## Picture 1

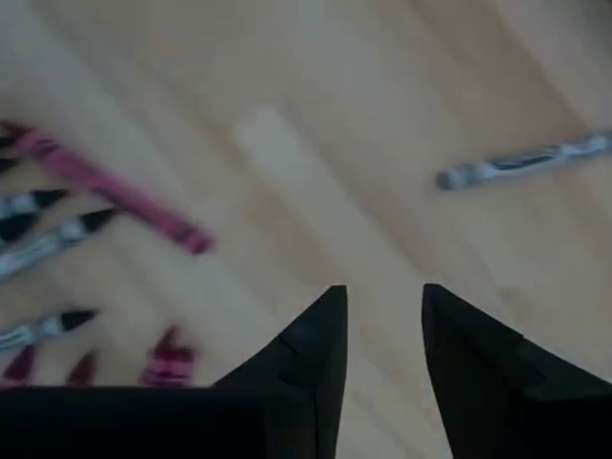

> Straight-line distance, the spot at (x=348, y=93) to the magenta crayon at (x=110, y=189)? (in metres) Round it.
about 0.10 m
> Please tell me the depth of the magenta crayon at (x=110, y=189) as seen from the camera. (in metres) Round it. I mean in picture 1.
about 0.17 m
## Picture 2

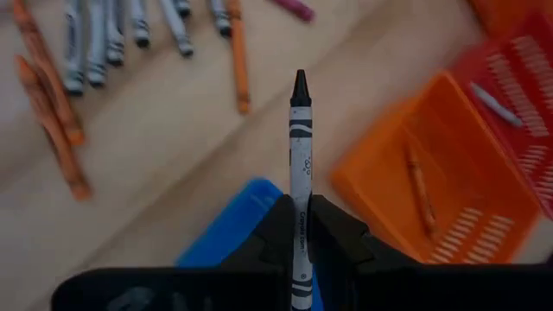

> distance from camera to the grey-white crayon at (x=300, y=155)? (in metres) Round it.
about 0.09 m
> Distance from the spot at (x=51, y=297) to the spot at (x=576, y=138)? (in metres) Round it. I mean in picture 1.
about 0.23 m
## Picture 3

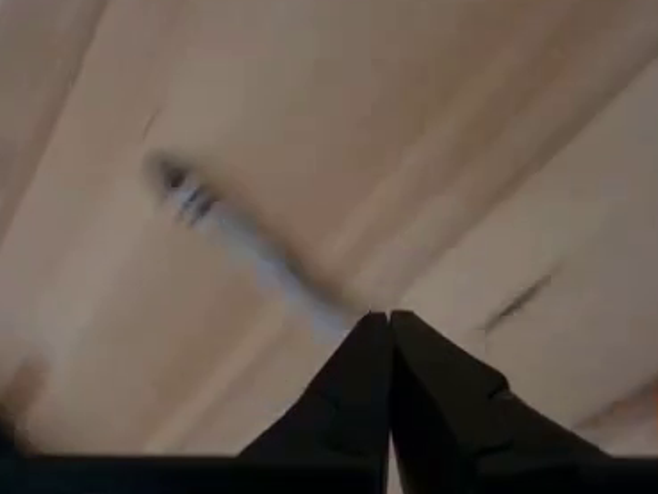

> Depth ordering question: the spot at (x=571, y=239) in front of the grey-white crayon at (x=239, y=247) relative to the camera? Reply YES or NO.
YES
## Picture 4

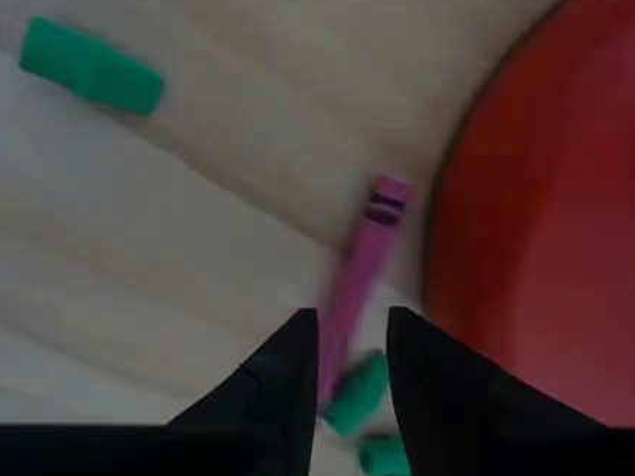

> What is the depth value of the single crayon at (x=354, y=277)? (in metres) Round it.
about 0.12 m
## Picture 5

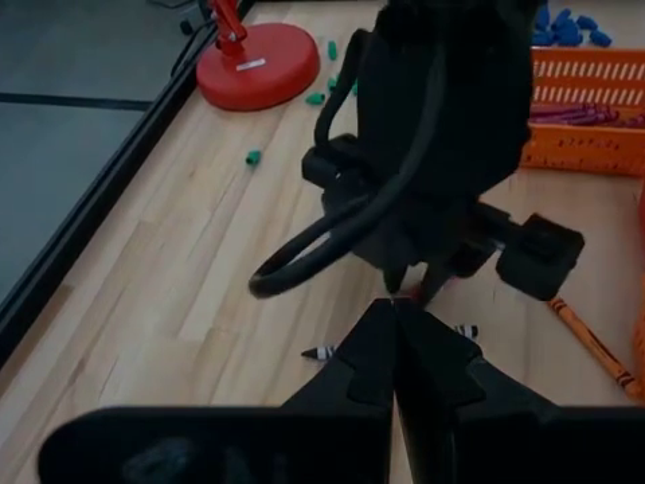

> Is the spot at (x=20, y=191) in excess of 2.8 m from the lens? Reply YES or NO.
NO
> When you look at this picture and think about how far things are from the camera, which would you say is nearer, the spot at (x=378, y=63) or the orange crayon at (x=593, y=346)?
the spot at (x=378, y=63)
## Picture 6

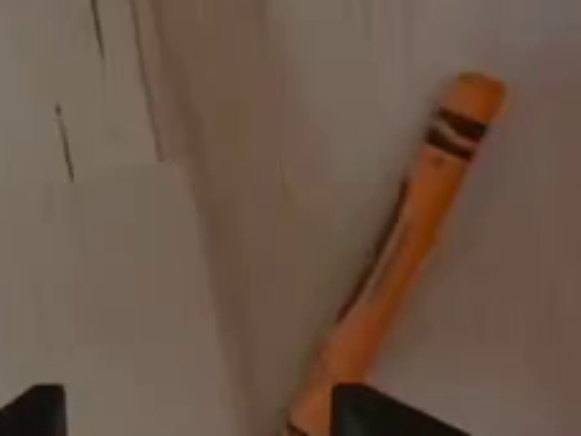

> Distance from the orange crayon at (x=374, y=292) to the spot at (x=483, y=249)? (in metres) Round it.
about 0.02 m
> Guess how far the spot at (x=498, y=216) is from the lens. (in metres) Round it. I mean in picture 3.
about 0.14 m
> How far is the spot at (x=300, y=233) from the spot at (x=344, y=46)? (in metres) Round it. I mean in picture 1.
about 0.08 m
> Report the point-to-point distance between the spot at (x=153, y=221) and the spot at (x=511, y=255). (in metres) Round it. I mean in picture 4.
about 0.08 m
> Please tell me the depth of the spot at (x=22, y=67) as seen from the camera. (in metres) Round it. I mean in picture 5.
about 2.57 m
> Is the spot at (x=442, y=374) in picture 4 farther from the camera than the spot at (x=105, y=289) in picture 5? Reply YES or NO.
NO
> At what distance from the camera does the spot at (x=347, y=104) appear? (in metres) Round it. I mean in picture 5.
about 0.48 m
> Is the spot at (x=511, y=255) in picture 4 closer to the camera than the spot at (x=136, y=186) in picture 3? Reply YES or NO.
YES
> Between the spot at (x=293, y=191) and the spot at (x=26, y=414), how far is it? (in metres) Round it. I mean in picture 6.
about 0.07 m
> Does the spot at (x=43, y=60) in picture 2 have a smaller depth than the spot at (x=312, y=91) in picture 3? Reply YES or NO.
NO
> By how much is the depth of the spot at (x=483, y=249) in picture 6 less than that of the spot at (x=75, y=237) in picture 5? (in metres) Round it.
0.26 m
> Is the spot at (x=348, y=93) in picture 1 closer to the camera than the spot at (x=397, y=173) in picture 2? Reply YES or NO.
YES
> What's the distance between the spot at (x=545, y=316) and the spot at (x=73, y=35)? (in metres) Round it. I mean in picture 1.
about 0.22 m
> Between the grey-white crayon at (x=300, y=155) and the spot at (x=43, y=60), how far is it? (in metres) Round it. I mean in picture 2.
about 0.18 m
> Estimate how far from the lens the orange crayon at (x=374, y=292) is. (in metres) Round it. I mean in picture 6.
about 0.15 m
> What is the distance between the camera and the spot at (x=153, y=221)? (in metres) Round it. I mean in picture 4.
about 0.11 m
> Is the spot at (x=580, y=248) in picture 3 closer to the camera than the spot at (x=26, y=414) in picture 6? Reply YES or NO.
NO
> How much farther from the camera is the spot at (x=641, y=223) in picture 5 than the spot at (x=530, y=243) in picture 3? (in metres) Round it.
0.18 m
